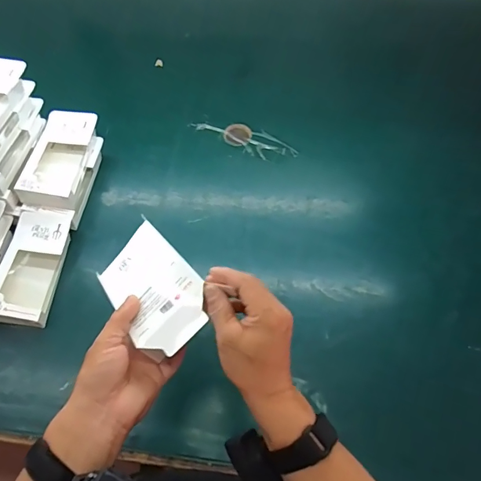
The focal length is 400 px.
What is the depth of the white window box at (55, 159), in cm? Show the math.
Edges: (66, 111), (43, 206)
Actual size ≈ 18.1 cm
Size in the image = sqrt((66 - 43)^2 + (206 - 111)^2) = 98 px
Distance from the camera = focal length * actual size / size in the image = 400 * 18.1 / 98 = 73.9 cm
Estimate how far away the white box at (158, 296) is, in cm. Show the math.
Edges: (117, 254), (193, 337)
Actual size ≈ 12.4 cm
Size in the image = sqrt((193 - 117)^2 + (337 - 254)^2) = 113 px
Distance from the camera = focal length * actual size / size in the image = 400 * 12.4 / 113 = 43.9 cm
